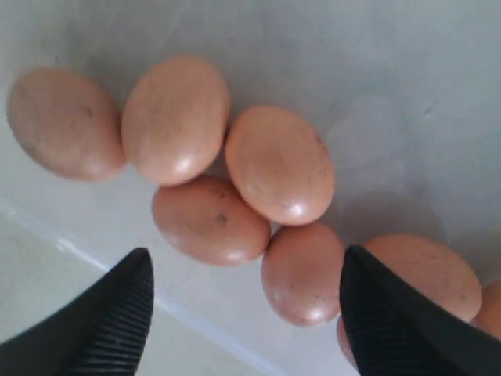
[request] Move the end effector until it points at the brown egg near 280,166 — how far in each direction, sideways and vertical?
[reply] 1.3 cm right and 2.3 cm up
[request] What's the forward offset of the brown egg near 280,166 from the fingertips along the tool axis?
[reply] ~3.5 cm
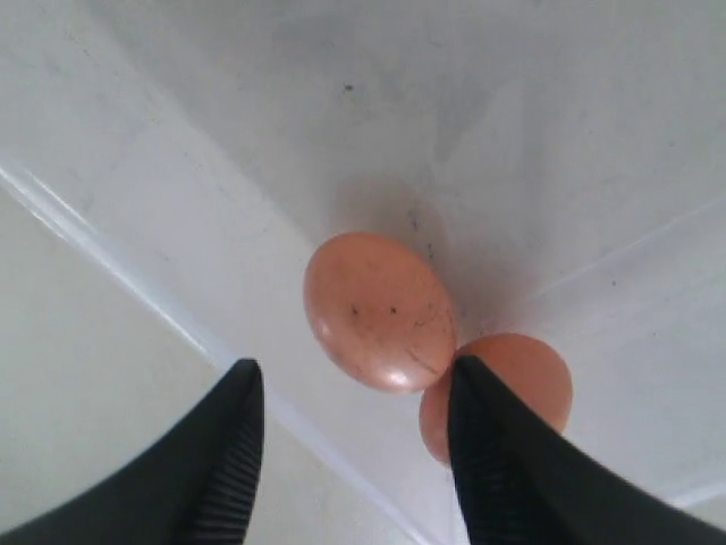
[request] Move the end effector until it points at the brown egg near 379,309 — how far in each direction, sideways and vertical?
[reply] 0.6 cm right and 0.2 cm up
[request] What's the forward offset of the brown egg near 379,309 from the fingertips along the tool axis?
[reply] ~3.8 cm
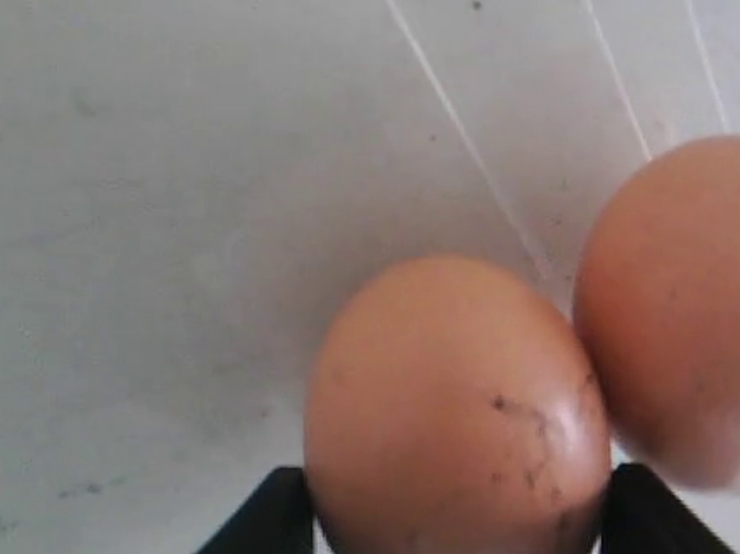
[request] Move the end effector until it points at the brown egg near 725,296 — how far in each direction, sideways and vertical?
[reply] 3.4 cm right and 3.5 cm up
